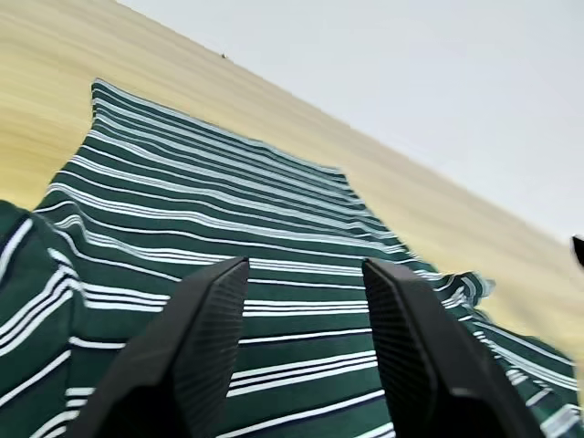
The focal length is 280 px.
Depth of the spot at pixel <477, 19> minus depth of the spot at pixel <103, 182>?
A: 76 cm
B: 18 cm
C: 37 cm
C
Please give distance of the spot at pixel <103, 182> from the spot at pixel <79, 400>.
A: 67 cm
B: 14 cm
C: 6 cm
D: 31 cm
B
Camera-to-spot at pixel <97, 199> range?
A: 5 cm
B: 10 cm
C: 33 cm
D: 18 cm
D
